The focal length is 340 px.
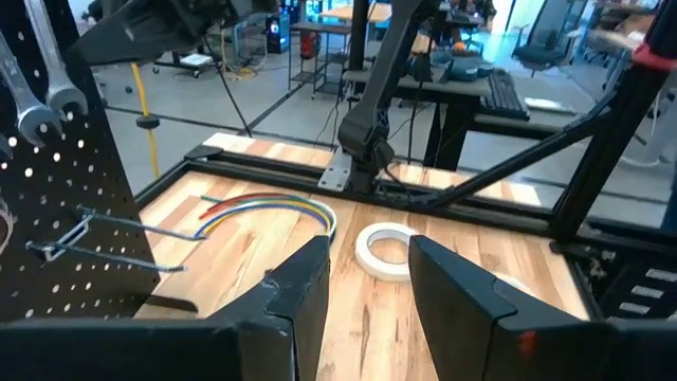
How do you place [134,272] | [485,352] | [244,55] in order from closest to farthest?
[485,352]
[134,272]
[244,55]

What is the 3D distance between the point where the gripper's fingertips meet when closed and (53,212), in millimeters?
301

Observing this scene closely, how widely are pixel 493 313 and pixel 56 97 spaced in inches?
12.96

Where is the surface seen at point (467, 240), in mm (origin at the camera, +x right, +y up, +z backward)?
(217, -81, -591)

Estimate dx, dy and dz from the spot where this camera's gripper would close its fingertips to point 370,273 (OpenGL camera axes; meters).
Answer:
(0.034, -0.100, -0.406)

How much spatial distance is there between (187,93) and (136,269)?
384.8cm

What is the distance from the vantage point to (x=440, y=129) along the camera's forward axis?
3.931 ft

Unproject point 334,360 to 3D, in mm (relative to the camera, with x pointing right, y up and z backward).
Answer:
(-8, -195, -400)

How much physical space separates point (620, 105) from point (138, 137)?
121.67 inches

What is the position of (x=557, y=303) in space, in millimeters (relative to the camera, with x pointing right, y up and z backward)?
(311, -157, -488)

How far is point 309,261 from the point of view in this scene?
0.278 ft

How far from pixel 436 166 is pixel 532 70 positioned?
11.111 ft

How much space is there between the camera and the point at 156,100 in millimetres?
3515

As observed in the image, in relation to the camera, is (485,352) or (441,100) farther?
(441,100)

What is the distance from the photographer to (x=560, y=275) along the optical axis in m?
0.535

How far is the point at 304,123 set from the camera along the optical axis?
3230mm

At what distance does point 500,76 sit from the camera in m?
1.344

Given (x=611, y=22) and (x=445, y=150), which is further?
(x=611, y=22)

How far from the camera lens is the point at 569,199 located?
22.22 inches

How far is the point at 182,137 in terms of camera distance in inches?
114.02

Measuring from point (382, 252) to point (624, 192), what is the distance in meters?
2.809

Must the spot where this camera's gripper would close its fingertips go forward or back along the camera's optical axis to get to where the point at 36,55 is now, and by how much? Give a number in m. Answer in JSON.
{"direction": "forward", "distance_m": 0.137}

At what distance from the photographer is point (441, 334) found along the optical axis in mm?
82

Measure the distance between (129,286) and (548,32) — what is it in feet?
14.693

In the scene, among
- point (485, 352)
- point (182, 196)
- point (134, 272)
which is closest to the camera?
point (485, 352)

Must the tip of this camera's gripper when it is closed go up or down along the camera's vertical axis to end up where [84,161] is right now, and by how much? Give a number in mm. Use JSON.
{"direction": "up", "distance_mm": 48}

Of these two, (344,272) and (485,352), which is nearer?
(485,352)
